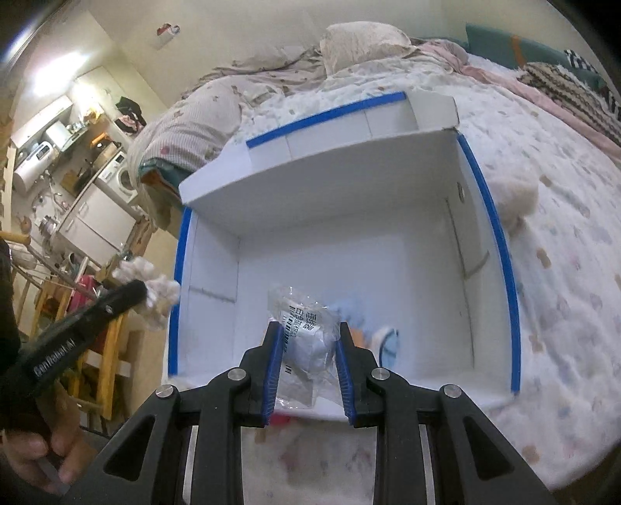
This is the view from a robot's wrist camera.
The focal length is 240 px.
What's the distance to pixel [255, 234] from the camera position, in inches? 14.7
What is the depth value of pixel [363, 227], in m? 0.304
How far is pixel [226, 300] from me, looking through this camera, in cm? 33.6
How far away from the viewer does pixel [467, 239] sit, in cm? 21.6
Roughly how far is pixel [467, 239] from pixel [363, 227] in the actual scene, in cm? 13.5
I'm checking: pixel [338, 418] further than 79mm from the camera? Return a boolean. true
